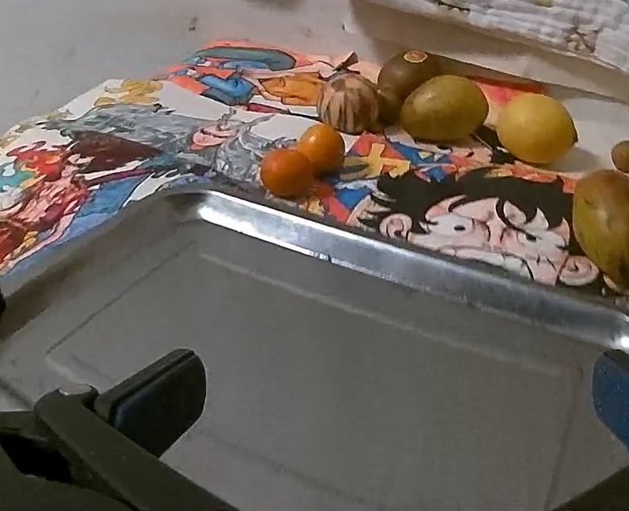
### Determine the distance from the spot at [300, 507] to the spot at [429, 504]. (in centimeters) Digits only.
4.7

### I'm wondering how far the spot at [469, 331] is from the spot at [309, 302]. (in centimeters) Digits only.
8.0

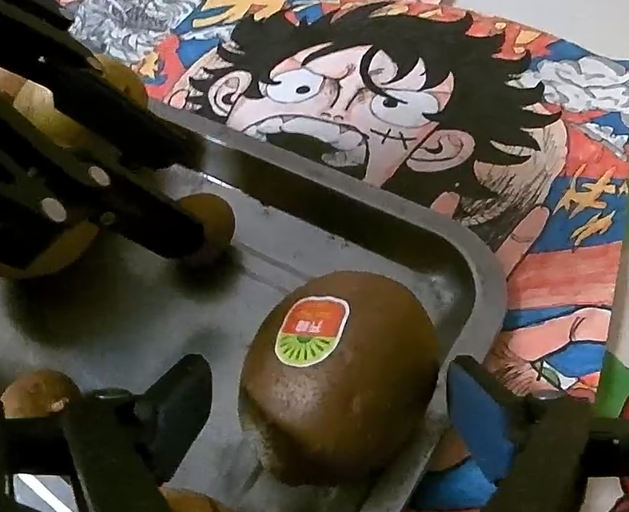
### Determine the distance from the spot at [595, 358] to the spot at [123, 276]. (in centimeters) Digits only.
17.5

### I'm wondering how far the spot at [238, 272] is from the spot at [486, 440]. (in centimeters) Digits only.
13.6

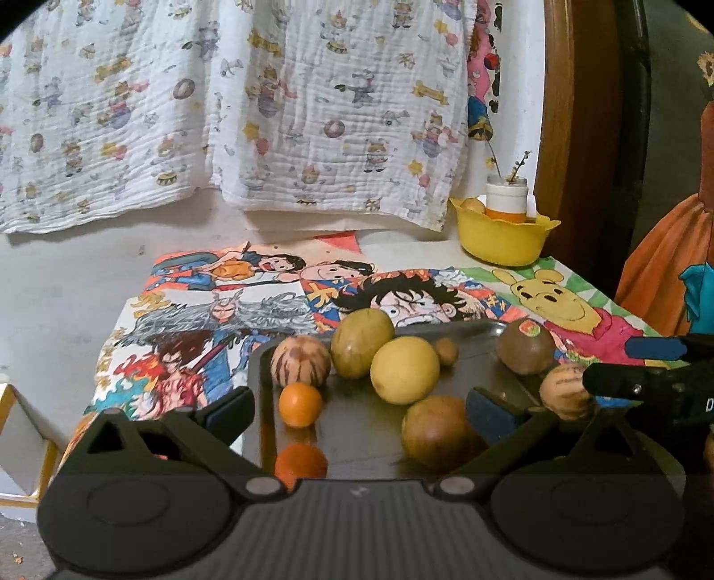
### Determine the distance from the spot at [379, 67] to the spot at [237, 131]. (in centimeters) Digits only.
27.1

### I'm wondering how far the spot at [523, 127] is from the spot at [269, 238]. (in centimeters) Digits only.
61.5

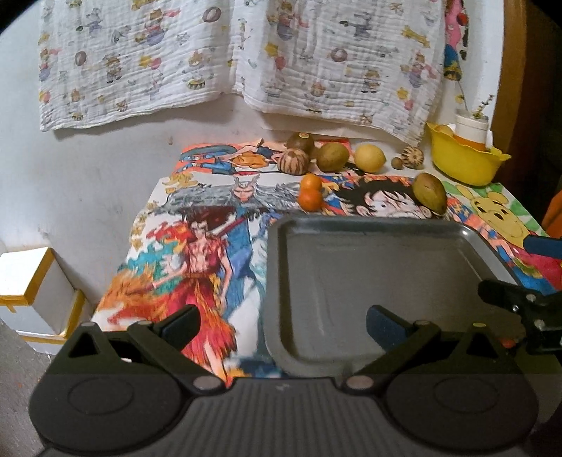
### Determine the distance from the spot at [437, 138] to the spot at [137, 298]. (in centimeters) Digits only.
61.2

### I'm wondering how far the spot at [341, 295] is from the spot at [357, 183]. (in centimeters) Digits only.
25.9

